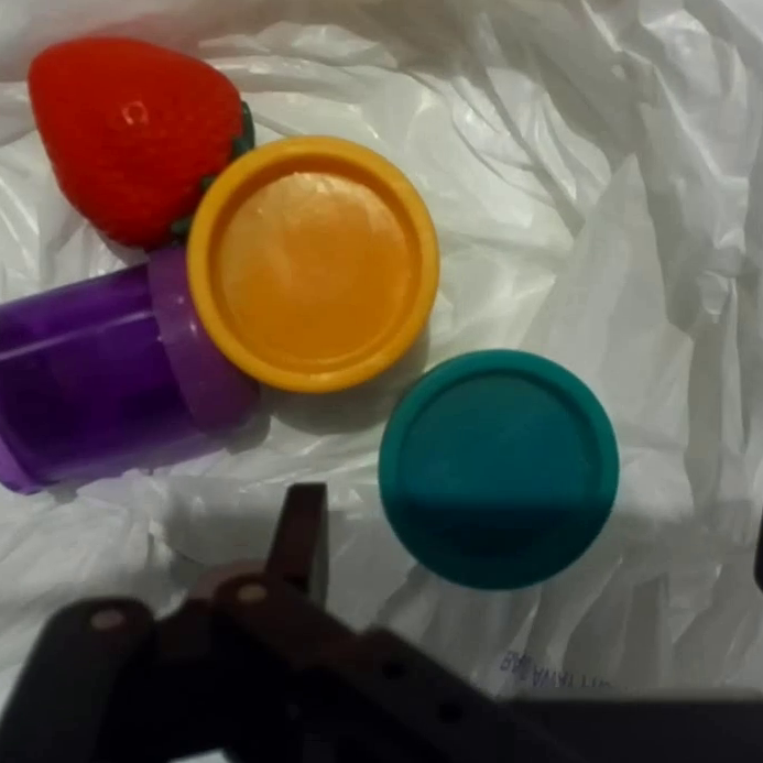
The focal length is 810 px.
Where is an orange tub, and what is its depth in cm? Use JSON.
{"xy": [314, 265], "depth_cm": 16.8}
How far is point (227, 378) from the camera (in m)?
0.18
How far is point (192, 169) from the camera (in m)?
0.18
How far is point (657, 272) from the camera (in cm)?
19.1
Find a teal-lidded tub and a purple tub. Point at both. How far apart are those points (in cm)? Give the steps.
Teal-lidded tub: pixel (499, 469), depth ≈ 17.4 cm
Purple tub: pixel (93, 368), depth ≈ 17.8 cm
Offset across the image ≈ 9.1 cm
Depth offset = 17.8 − 17.4 = 0.4 cm
Straight-line distance = √(offset across the image² + depth offset²) = √(9.1² + 0.4²) = 9.1 cm
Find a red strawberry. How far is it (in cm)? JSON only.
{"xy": [131, 138], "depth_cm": 17.2}
